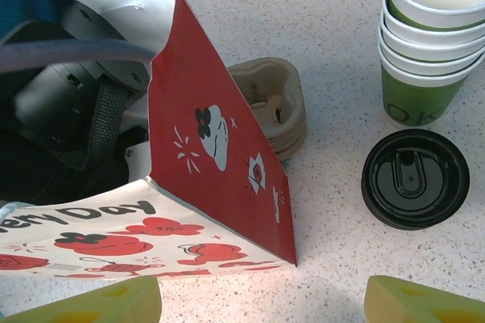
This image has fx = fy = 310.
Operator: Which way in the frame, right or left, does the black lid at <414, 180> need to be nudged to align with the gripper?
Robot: left
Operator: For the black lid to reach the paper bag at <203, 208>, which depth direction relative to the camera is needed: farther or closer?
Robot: closer
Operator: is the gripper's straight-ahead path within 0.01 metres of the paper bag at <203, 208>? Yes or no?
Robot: No.
